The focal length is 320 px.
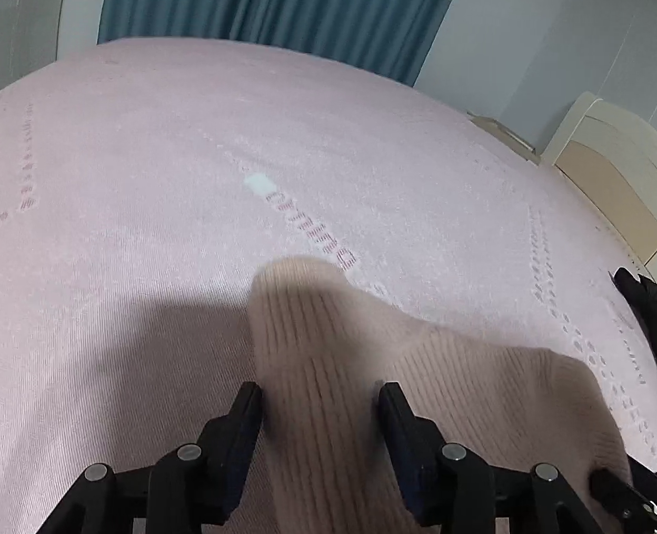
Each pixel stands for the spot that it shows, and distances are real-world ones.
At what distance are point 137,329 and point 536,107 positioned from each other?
2.32 m

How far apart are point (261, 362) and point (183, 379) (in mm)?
47

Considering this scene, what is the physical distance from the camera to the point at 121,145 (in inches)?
10.71

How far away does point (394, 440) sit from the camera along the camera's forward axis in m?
0.08

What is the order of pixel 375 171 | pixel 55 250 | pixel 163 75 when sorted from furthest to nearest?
pixel 163 75 > pixel 375 171 > pixel 55 250

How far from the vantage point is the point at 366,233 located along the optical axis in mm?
278

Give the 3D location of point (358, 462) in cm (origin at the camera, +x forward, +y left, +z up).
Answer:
(9.0, -1.0, -6.2)

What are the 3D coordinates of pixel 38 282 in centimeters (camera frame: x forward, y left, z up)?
(14.1, 17.8, -0.2)

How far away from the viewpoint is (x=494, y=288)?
292mm

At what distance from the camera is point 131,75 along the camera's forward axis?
472 millimetres

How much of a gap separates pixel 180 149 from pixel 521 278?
396 mm

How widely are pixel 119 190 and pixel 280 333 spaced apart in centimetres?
20.0

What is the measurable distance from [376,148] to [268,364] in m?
0.40

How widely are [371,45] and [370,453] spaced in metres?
2.02

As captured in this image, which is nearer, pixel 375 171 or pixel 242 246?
pixel 242 246

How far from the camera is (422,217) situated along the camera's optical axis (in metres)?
0.34

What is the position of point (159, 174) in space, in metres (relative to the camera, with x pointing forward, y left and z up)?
(0.252, 0.146, 0.086)

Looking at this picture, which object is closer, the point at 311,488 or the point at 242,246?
the point at 311,488

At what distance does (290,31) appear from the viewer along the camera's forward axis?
146.6cm

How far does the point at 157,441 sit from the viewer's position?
0.370 feet

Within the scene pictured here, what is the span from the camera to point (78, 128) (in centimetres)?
28.3

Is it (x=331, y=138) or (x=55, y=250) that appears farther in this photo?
(x=331, y=138)

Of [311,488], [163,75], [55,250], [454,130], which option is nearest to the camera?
[311,488]
